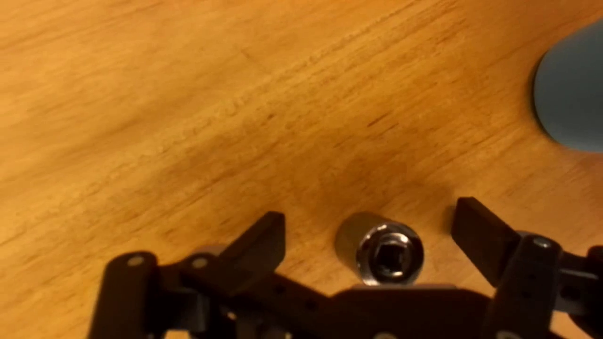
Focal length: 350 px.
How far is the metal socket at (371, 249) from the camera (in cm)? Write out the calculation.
True size ≈ 3.4 cm
Endpoints: (335, 236), (421, 267)
Size in pixels = √((421 - 335)² + (267 - 236)²) = 91 px
Depth = focal length × true size / size in pixels = 350 × 3.4 / 91 = 13.1 cm
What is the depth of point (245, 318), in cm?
10.4
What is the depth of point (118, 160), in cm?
12.8
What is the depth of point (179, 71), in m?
0.131
